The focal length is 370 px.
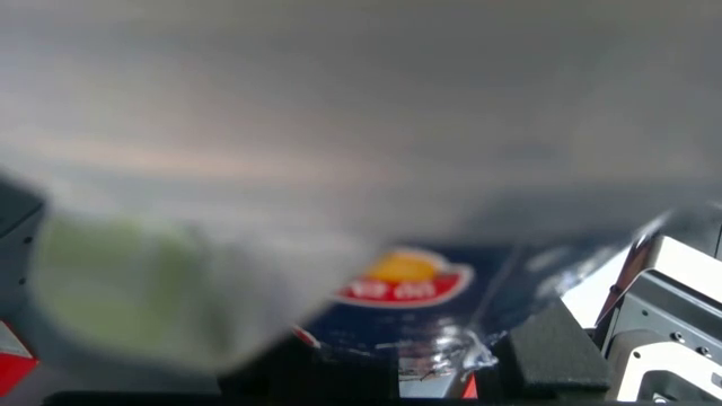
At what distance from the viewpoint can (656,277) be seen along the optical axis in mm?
365

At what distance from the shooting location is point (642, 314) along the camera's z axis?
14.29 inches

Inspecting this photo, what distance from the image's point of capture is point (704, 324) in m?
0.348

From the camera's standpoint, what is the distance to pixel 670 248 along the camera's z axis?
371 millimetres

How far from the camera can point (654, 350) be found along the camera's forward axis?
1.087 ft

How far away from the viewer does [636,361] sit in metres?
0.327

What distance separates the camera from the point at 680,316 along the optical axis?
355 millimetres

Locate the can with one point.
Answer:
(417, 281)
